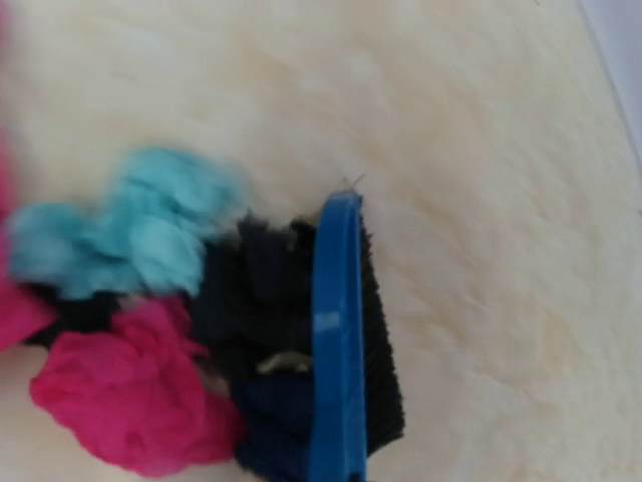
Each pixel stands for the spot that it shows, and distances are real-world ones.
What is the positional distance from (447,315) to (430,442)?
5.7cm

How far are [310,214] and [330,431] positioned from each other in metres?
0.09

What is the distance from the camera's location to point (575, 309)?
0.28 m

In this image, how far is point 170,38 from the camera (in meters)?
0.15

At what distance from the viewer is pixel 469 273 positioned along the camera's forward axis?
22.9cm

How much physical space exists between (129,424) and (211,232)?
58mm

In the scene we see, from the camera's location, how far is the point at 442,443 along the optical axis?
0.717 feet

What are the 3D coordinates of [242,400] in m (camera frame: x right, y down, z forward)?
(-0.022, 0.048, 0.151)

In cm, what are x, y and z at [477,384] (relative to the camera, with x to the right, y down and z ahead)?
(7.7, 6.7, 23.2)

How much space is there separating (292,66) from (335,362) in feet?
0.36

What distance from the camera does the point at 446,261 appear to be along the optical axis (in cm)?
22.0

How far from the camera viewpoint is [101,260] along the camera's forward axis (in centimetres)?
13.2

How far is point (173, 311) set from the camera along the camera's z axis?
0.14 m

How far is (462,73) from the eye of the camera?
0.754 ft

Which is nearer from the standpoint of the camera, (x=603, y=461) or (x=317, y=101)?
(x=317, y=101)

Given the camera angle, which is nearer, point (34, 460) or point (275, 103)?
point (34, 460)

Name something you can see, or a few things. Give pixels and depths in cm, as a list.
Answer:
- hand brush (336,342): 12.1 cm
- paper scraps (129,401): 12.4 cm

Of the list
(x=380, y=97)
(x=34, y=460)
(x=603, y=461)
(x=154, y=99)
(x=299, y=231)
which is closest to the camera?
(x=34, y=460)
